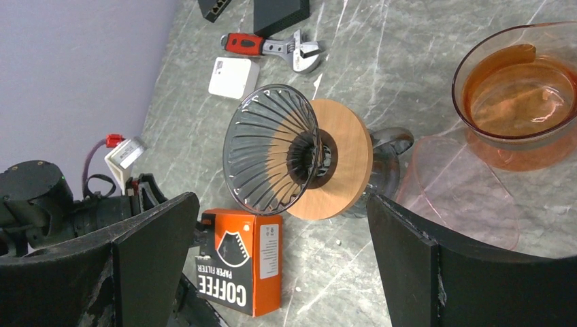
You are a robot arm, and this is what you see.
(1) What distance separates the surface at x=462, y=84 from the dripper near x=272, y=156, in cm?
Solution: 17.4
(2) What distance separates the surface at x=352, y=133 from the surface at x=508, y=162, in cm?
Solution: 15.3
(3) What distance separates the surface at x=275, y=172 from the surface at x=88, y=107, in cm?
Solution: 61.3
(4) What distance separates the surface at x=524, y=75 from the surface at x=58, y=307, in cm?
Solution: 32.4
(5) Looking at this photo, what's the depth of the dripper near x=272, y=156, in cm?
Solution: 29.6
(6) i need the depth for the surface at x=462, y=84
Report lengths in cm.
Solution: 21.1
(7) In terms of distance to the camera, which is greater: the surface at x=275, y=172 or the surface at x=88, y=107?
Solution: surface at x=88, y=107
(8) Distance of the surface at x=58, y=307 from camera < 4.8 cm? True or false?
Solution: false
